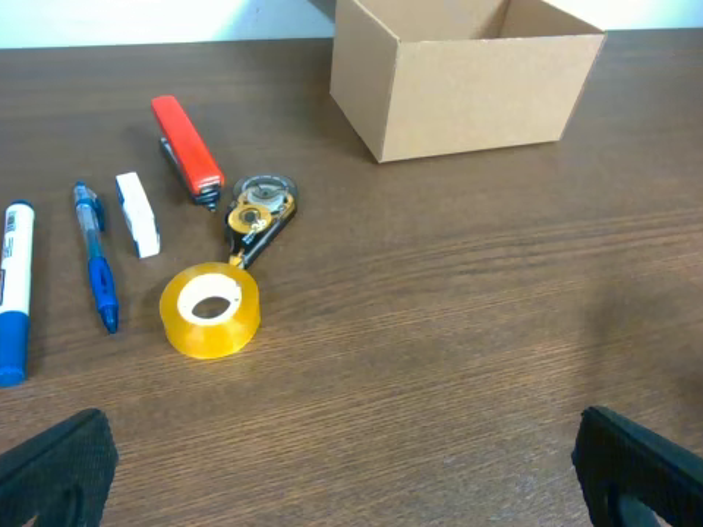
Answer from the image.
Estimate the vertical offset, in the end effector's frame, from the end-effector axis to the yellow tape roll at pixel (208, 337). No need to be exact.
For the arm to point straight at the yellow tape roll at pixel (208, 337), its up/down shift in gripper coordinates is 72 millimetres down.
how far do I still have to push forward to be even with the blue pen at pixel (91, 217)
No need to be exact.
Looks like 224 millimetres.
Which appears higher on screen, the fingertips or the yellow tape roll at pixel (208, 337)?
In the image, the yellow tape roll at pixel (208, 337) appears higher than the fingertips.
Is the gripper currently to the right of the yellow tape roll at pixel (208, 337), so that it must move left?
Yes.
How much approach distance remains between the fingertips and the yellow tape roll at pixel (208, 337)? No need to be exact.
Around 137 millimetres forward.
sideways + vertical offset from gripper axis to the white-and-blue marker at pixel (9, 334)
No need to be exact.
It's 175 millimetres left and 66 millimetres down in the gripper's frame.
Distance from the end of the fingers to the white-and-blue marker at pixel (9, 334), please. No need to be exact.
Looks like 228 millimetres.
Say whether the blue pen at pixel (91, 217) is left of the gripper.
Yes.
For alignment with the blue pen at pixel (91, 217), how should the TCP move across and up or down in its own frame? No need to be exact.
The in-plane displacement from the gripper axis to the blue pen at pixel (91, 217) amounts to 171 millimetres left and 37 millimetres down.
